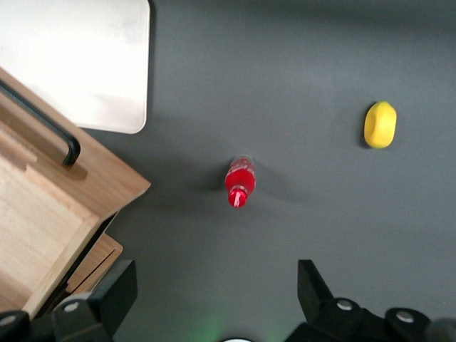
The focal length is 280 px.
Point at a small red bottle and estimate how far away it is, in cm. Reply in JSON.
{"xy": [241, 179], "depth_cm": 44.8}
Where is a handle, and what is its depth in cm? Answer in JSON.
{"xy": [10, 92], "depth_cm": 29.1}
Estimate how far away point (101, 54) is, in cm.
54.5
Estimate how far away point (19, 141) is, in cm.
29.5
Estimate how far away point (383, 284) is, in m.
0.633
